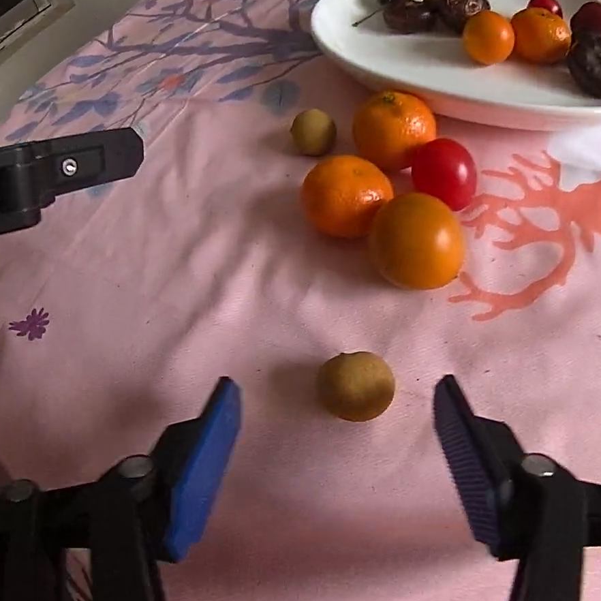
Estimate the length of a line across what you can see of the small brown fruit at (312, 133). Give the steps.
Actual span ≈ 2.4 cm
Endpoints: (291, 138), (336, 128)
Span in pixels = √((336 - 291)² + (138 - 128)²) = 46 px
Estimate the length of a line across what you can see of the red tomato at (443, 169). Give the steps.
Actual span ≈ 3.3 cm
Endpoints: (410, 151), (476, 188)
Span in pixels = √((476 - 410)² + (188 - 151)²) = 76 px
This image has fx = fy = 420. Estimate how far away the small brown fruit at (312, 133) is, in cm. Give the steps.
Depth = focal length × actual span / span in pixels = 420 × 2.4 / 46 = 21.9 cm
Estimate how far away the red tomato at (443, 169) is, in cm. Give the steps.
Depth = focal length × actual span / span in pixels = 420 × 3.3 / 76 = 18.2 cm
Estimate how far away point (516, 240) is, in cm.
17.5
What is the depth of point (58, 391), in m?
0.157
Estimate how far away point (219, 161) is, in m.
0.229
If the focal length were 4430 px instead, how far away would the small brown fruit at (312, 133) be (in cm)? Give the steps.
Depth = focal length × actual span / span in pixels = 4430 × 2.4 / 46 = 231.1 cm
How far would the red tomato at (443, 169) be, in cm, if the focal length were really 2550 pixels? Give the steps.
Depth = focal length × actual span / span in pixels = 2550 × 3.3 / 76 = 110.7 cm
